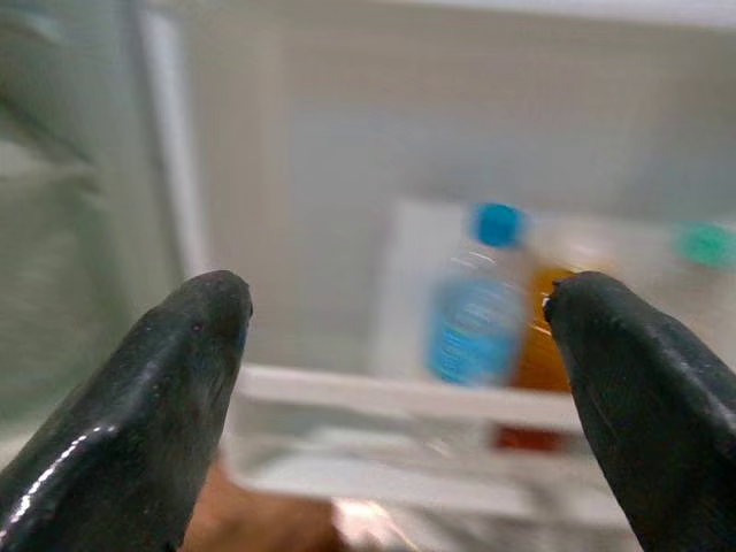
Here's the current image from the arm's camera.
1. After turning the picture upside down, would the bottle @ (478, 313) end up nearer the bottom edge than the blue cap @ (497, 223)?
No.
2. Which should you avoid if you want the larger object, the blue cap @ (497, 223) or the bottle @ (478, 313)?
The blue cap.
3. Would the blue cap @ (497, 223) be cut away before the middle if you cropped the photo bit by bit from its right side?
Yes.
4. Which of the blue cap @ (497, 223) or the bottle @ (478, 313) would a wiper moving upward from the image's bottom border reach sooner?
The bottle.
